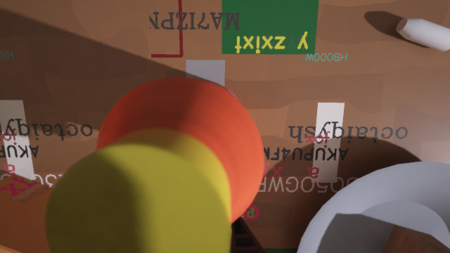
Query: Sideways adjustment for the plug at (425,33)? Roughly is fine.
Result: Something like 12 cm right.
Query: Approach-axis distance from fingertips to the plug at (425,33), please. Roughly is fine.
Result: Around 4 cm to go.
